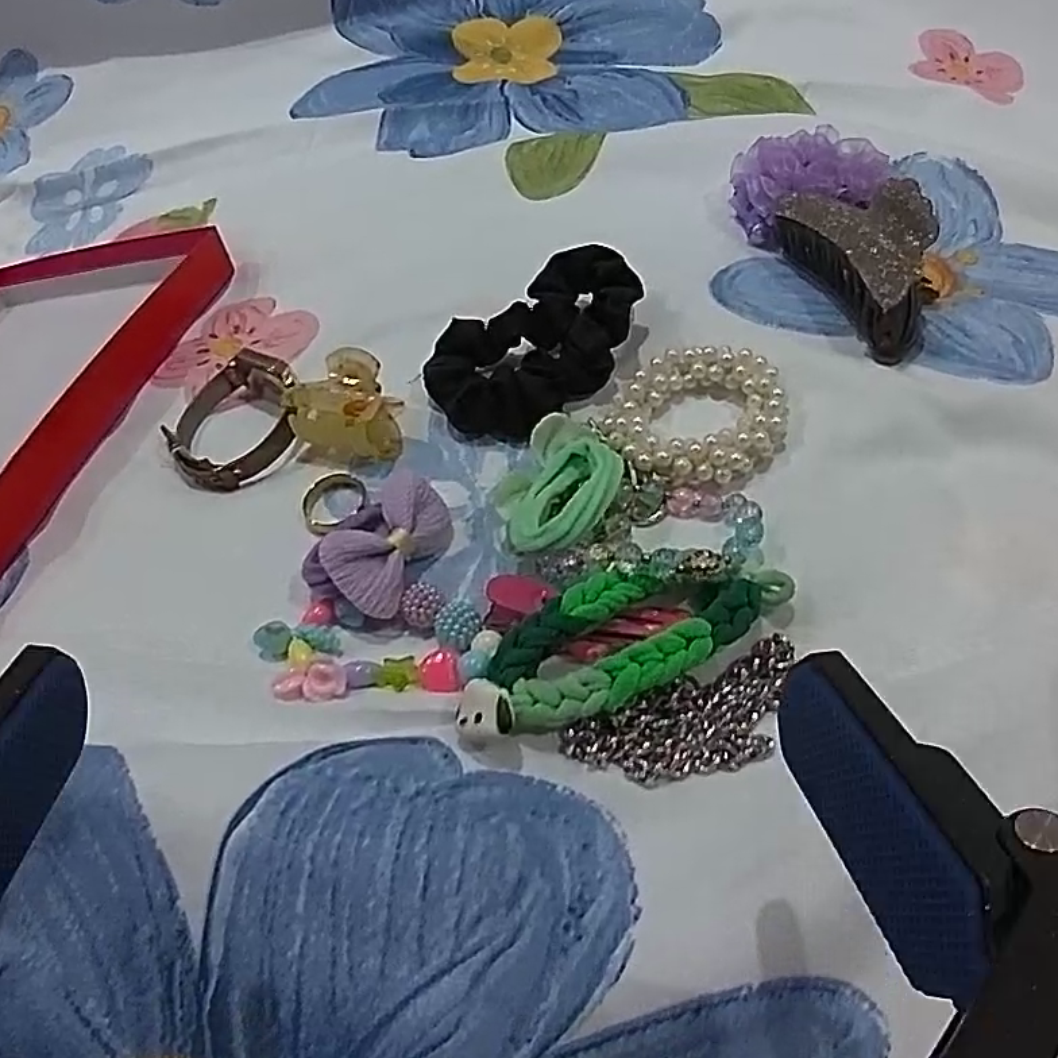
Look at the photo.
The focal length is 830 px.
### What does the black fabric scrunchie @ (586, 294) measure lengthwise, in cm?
About 8.9 centimetres.

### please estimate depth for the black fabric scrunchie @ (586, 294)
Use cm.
About 31.2 centimetres.

